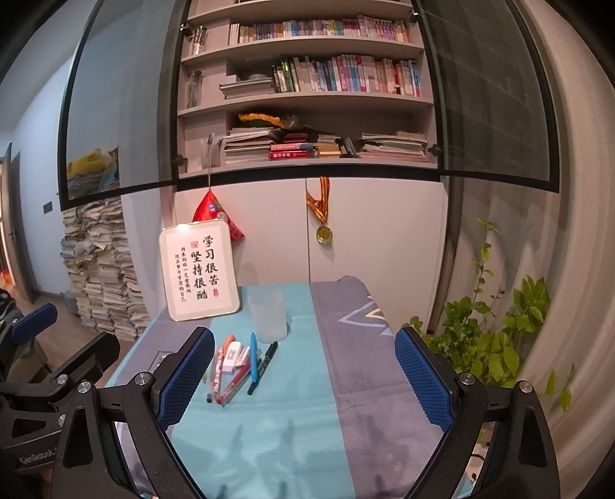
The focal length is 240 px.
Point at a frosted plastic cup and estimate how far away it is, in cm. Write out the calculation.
Position in the image: (268, 314)
Edges: (251, 317), (285, 310)
Apparent span = √((285 − 251)² + (317 − 310)²) = 35 px
Physical span ≈ 6.9 cm
Depth = focal length × physical span ÷ apparent span = 240 × 6.9 ÷ 35 = 47.3 cm
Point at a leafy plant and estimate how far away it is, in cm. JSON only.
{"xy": [496, 338], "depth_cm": 45.2}
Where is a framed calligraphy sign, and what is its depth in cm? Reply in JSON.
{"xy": [199, 268], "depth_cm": 55.3}
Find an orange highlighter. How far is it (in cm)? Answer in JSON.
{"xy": [229, 339], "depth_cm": 45.5}
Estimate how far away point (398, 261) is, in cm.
85.9
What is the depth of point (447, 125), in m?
0.65
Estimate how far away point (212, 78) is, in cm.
70.0
